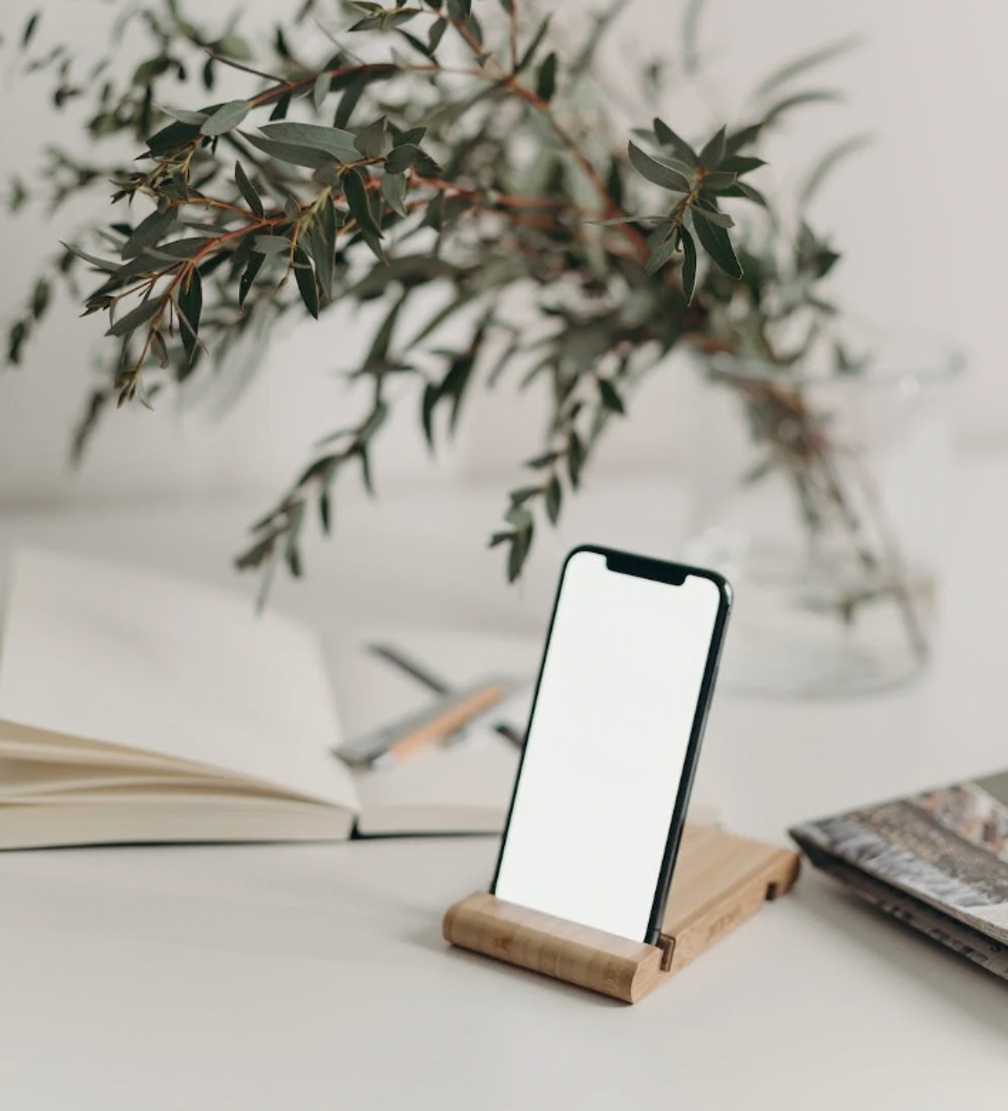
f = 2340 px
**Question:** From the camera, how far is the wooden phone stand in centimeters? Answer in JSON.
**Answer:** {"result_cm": 79.8}

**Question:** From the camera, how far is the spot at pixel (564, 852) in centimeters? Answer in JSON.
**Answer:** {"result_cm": 83.7}

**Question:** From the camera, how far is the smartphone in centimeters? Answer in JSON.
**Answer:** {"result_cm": 83.4}

